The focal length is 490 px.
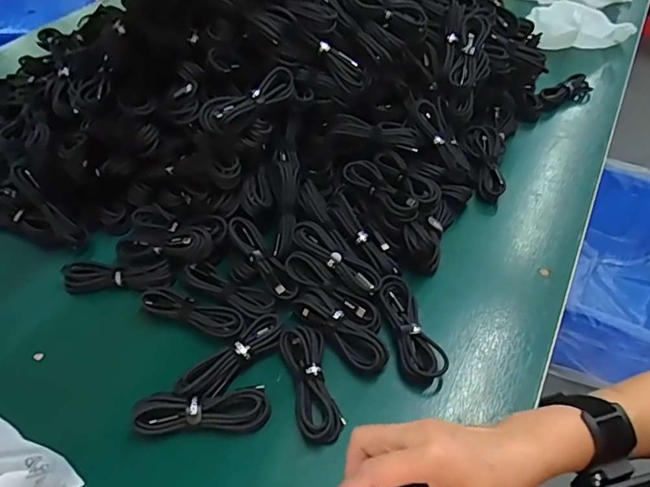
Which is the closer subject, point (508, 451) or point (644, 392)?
point (508, 451)

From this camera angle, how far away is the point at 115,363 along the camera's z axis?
482 mm

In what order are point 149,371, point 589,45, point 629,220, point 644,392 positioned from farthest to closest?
point 629,220
point 589,45
point 149,371
point 644,392

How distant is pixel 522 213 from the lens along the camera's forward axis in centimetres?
58.6

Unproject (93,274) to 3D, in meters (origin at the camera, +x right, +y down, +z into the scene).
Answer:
(-0.242, 0.034, 0.536)

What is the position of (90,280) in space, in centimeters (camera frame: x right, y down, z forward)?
(-24.4, 4.0, 53.3)

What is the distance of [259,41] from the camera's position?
0.560 m

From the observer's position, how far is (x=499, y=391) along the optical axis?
430 mm

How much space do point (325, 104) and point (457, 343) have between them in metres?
0.314

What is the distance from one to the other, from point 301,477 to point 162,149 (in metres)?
0.387

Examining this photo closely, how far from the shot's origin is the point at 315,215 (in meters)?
0.541

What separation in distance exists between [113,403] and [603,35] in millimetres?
917

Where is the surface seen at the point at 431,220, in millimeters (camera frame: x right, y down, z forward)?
(121, -26, 548)

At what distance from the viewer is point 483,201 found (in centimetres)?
60.1

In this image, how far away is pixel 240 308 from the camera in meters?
0.496

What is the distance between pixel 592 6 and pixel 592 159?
1.573 ft

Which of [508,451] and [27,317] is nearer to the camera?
[508,451]

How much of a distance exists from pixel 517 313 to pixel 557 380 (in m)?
0.874

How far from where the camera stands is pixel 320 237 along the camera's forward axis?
0.511 meters

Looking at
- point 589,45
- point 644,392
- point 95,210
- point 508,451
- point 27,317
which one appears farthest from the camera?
point 589,45

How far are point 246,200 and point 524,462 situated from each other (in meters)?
0.370

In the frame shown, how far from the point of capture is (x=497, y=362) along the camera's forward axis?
45.1 cm

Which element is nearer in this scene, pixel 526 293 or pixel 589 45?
pixel 526 293
